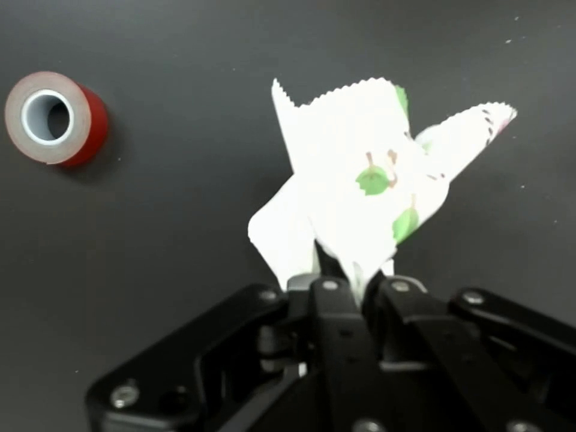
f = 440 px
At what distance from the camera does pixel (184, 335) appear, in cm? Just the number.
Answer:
10.2
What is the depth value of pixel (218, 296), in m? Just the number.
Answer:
0.285
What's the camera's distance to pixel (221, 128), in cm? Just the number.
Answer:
27.3
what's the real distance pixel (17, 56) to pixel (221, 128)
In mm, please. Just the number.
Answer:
137
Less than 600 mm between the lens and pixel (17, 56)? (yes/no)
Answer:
yes
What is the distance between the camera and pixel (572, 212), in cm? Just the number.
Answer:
27.6
